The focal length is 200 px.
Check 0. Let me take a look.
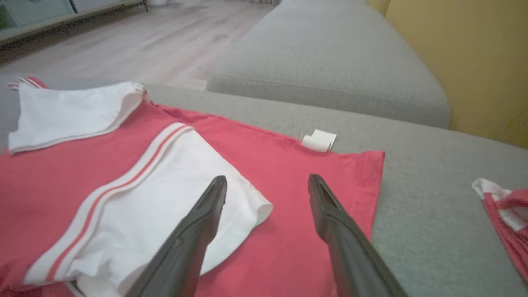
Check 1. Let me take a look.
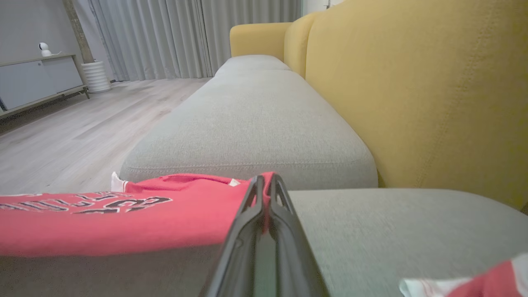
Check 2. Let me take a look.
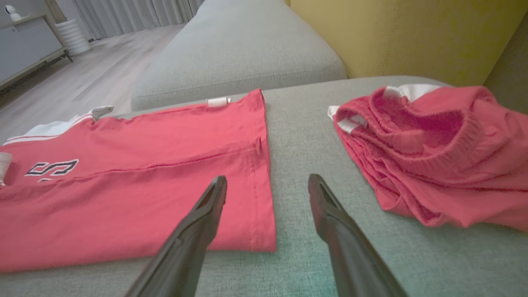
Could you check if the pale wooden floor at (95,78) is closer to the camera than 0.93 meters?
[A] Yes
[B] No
[B]
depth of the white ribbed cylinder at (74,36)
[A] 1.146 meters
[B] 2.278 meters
[B]
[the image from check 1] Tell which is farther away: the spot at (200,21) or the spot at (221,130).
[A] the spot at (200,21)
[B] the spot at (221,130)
[A]
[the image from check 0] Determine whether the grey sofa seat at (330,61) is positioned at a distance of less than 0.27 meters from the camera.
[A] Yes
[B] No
[B]
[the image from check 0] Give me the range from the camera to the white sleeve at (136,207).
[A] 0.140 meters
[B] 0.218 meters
[A]
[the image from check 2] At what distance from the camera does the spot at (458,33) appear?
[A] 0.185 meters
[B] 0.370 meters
[B]
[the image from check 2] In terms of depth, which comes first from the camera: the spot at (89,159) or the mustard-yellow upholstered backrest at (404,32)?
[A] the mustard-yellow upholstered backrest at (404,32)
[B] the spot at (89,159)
[B]
